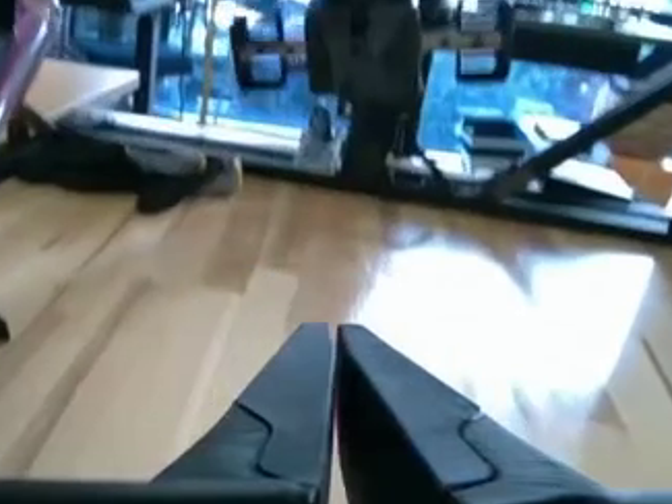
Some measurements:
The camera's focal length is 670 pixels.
> How far into the scene is the point at (375, 29), counting from the camera in millimetres? Roughly is fine. Reply in plain English.
The point at (375, 29) sits 420 mm from the camera.
> please estimate depth for the point at (534, 222)
I need it in millimetres. Roughly is fine. Reply in plain English.
By my estimate, the point at (534, 222) is 793 mm from the camera.
> I need to know: is the point at (342, 230) nearer the camera than the point at (315, 85) is?
no
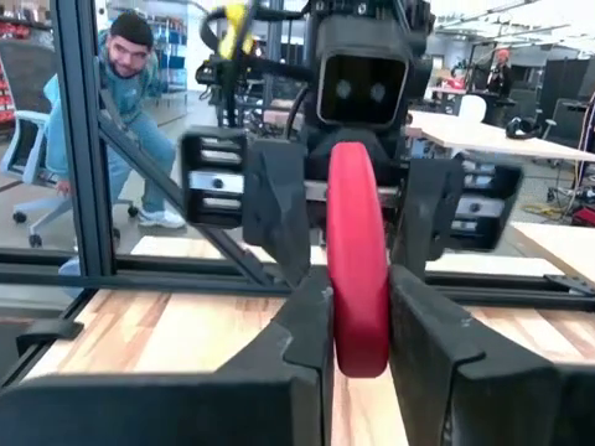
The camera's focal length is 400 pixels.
> How far into the scene is the point at (186, 160), counting from the camera in millimetres? Roughly is fine. Reply in plain English.
The point at (186, 160) sits 211 mm from the camera.
> please estimate depth for the point at (193, 304)
I need it in millimetres. Roughly is fine. Reply in plain English.
By my estimate, the point at (193, 304) is 544 mm from the camera.
> I need to know: is the point at (415, 341) nearer the camera than the point at (77, 125) is?
yes
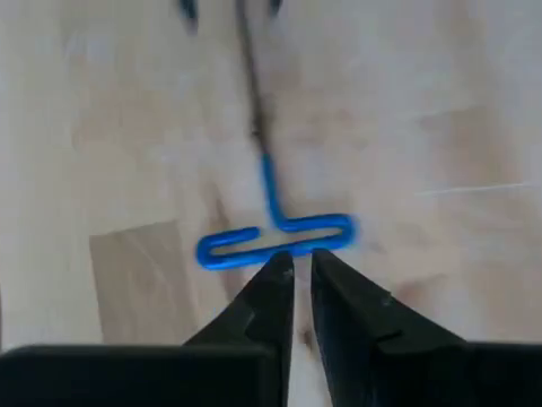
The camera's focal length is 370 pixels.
> How far into the scene is the point at (471, 121), counting from the camera in millimetres? Roughly is fine. Reply in plain English.
The point at (471, 121) sits 193 mm from the camera.
> please estimate depth for the point at (289, 178)
I need it in millimetres. Roughly is fine. Reply in plain English.
By my estimate, the point at (289, 178) is 185 mm from the camera.
> I need to know: is the point at (410, 25) nearer the camera than the point at (113, 278) is?
no
